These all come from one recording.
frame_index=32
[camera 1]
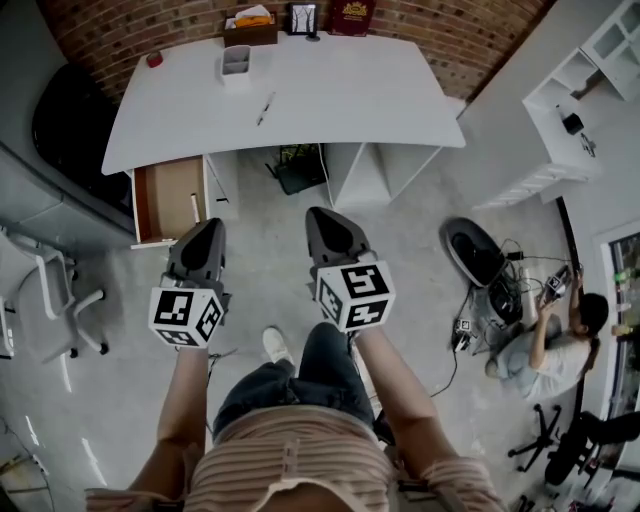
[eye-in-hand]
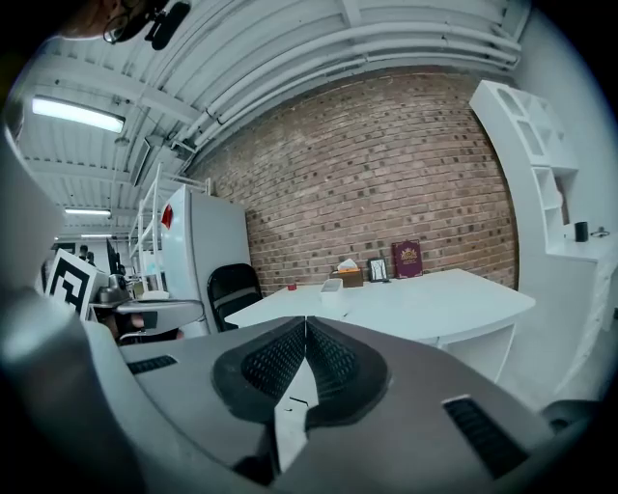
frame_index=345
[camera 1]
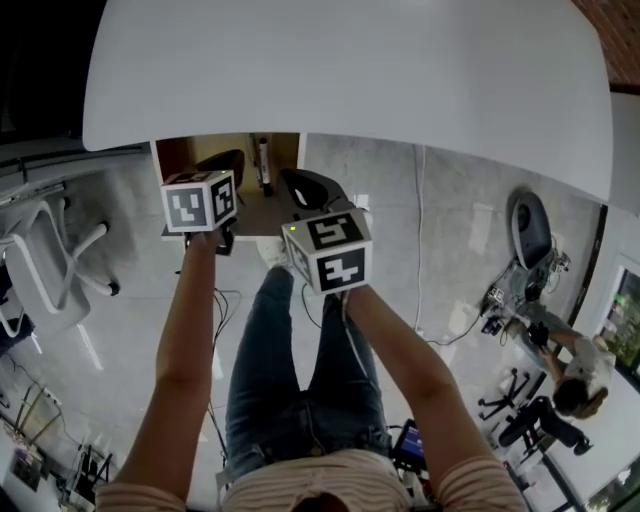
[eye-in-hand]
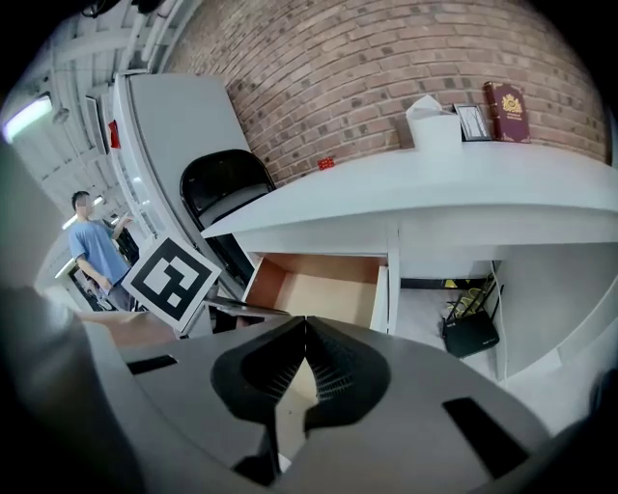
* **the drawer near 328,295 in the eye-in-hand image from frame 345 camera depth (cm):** 28.3
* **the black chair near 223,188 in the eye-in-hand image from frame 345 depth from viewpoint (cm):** 46.3
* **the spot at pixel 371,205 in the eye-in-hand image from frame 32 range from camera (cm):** 91.8
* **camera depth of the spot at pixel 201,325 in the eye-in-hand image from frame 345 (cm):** 9.5
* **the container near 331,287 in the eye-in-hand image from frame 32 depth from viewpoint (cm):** 76.9
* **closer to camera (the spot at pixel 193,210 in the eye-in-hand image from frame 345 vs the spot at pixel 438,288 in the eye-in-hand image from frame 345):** spot at pixel 193,210 in the eye-in-hand image from frame 345
